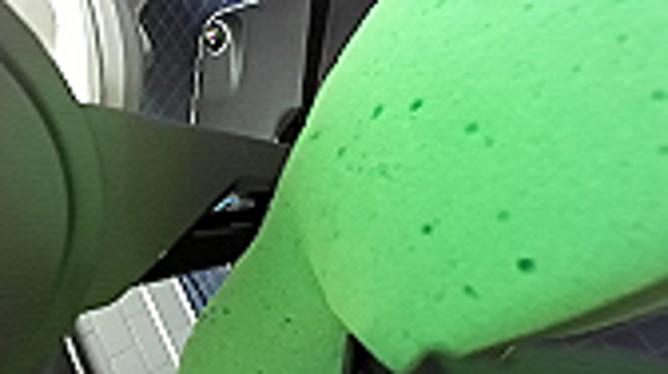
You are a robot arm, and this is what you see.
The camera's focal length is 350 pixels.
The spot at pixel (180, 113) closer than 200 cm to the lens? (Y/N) Y
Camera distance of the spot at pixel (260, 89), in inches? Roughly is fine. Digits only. 21
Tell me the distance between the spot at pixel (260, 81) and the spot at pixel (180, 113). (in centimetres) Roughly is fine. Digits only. 52
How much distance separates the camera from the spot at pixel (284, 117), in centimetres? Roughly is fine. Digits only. 51
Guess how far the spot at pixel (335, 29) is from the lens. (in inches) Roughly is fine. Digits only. 21
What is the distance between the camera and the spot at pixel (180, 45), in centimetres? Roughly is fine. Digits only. 96
